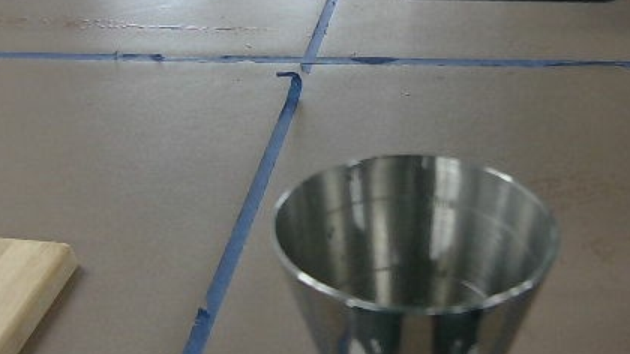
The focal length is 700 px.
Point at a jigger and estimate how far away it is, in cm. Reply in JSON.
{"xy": [378, 251], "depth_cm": 22.3}
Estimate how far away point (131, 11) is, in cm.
69.8
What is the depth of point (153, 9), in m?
0.698
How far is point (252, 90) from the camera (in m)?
0.555
